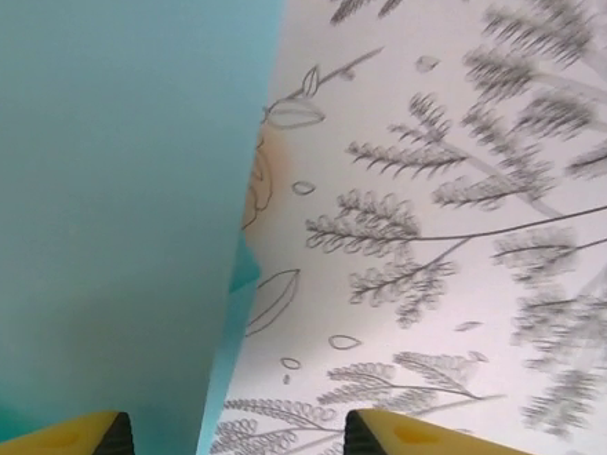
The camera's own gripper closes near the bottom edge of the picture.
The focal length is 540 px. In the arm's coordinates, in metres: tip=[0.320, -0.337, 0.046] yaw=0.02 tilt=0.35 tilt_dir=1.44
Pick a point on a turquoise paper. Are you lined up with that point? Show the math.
Turquoise paper: pixel (28, 84)
Spot straight below the gripper: (230, 370)
Offset right in the image ≈ -0.042 m
Offset up in the image ≈ 0.065 m
Image right, in the arm's axes = (cos(yaw), sin(yaw)) = (cos(0.02), sin(0.02)) = (1.000, 0.020)
Image up, in the arm's axes = (-sin(yaw), cos(yaw)) = (-0.020, 1.000)
Move = offset right * image right + offset up * image up = -0.042 * (1.000, 0.020) + 0.065 * (-0.020, 1.000) = (-0.043, 0.064) m
Goal = tip + move = (0.320, -0.337) + (-0.043, 0.064) = (0.277, -0.273) m
Distance to move = sqrt((-0.043)^2 + 0.064^2) = 0.077 m
Lined up (within 0.02 m)? 0.077 >= 0.02, so no
